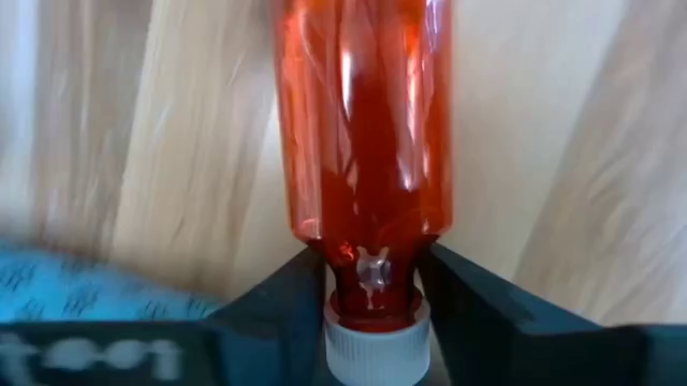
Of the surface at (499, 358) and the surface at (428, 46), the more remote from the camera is the surface at (428, 46).
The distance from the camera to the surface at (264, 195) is 11.2cm.
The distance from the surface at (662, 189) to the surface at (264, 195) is 11.9cm.
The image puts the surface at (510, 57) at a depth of 9.9cm.
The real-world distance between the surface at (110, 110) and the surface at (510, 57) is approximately 12.6cm.
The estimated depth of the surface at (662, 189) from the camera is 10.0cm.
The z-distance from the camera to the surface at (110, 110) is 11.3cm.
